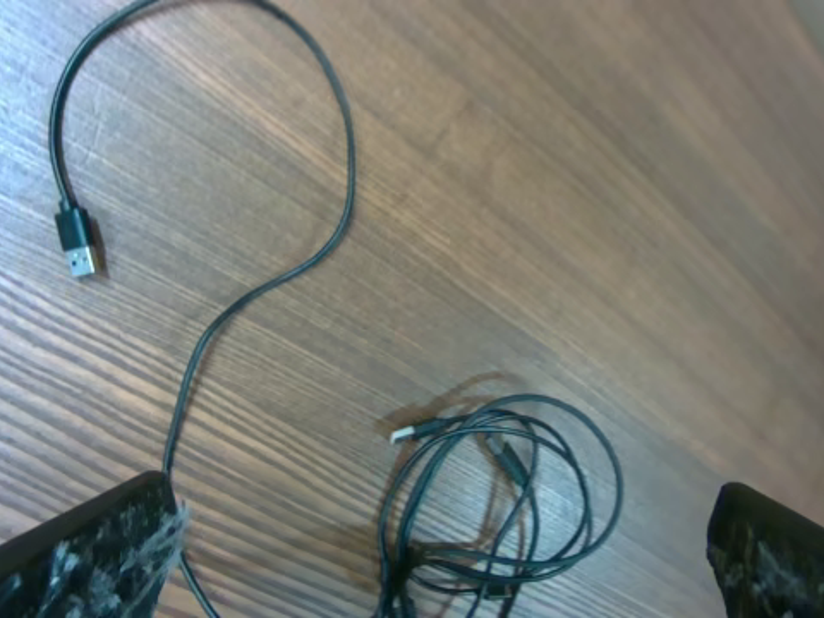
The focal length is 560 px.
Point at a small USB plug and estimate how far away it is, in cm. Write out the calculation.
Pixel: (74, 222)
Edge pixels: (70, 206), (84, 275)
Size in pixels = sqrt((84 - 70)^2 + (275 - 206)^2) = 70 px
True size: about 3.1 cm
Depth = focal length * true size / size in pixels = 560 * 3.1 / 70 = 24.8 cm
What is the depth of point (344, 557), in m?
0.312
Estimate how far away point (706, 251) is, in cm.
44.1
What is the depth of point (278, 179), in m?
0.294
